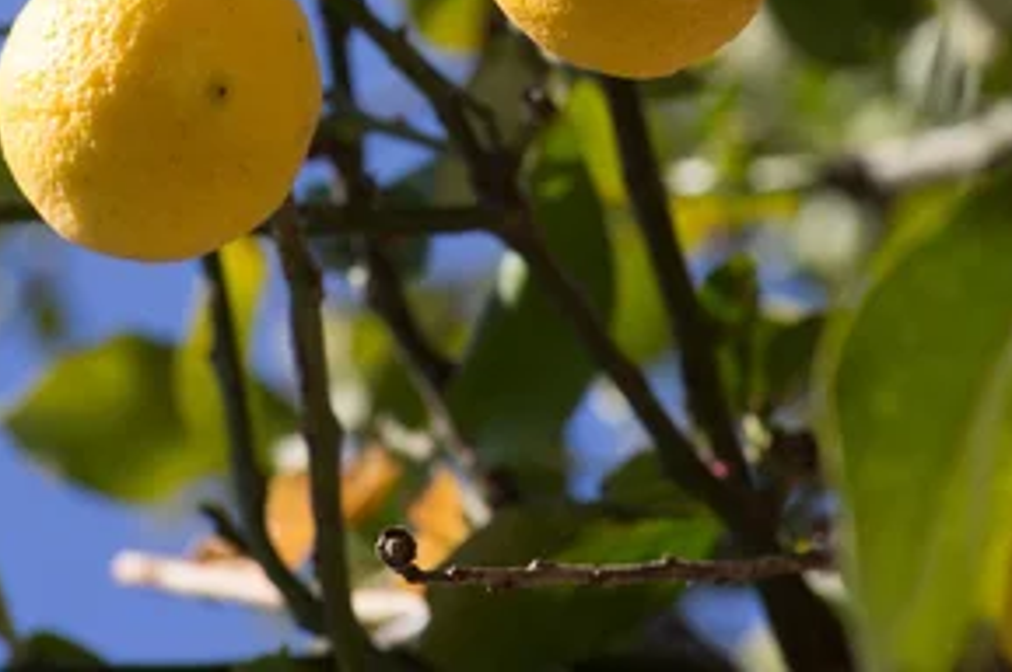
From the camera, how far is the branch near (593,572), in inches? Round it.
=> 26
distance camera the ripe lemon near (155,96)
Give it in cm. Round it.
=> 63
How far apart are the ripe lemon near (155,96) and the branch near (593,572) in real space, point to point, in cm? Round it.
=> 13
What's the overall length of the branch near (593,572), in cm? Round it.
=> 9
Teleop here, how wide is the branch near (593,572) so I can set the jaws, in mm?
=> 4
